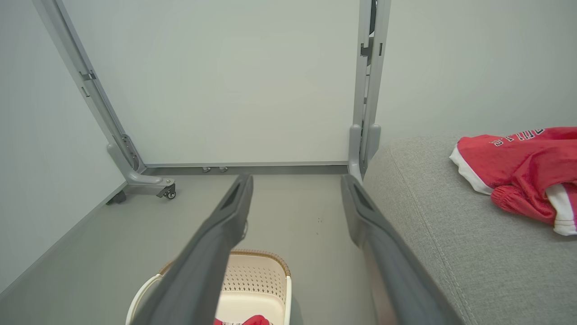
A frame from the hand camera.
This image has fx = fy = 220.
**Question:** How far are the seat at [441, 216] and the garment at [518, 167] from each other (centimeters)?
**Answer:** 11.1 centimeters

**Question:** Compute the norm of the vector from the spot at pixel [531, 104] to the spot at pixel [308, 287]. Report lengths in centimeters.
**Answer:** 95.2 centimeters

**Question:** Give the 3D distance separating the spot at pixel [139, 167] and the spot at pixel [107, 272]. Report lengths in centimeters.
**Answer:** 53.1 centimeters

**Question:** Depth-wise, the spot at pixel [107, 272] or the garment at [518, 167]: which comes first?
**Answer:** the garment at [518, 167]

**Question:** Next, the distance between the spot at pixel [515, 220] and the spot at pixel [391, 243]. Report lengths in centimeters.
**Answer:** 31.7 centimeters

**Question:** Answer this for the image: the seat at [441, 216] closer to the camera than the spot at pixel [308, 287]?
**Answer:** yes

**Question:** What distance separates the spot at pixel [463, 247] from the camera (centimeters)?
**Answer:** 26.4 centimeters

